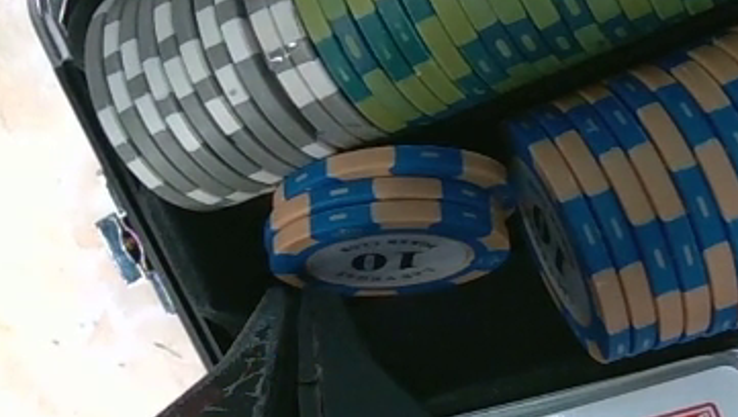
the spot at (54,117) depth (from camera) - 190mm
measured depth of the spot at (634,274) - 116mm
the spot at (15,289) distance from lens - 209mm
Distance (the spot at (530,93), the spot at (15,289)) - 139mm
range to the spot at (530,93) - 132mm
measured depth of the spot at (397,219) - 128mm
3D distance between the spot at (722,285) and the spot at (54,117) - 140mm
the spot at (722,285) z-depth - 114mm
